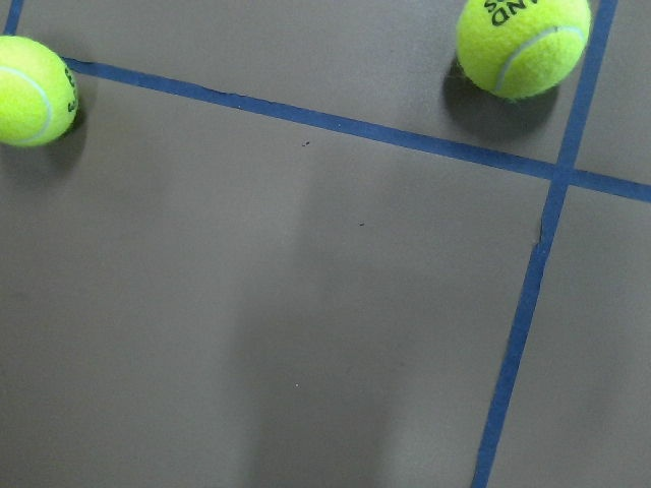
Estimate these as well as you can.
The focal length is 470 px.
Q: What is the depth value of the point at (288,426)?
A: The point at (288,426) sits about 30.4 centimetres away.
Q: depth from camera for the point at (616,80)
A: Approximately 28.2 centimetres.
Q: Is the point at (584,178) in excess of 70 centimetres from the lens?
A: no
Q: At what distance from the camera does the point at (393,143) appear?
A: It's 30.1 centimetres away.
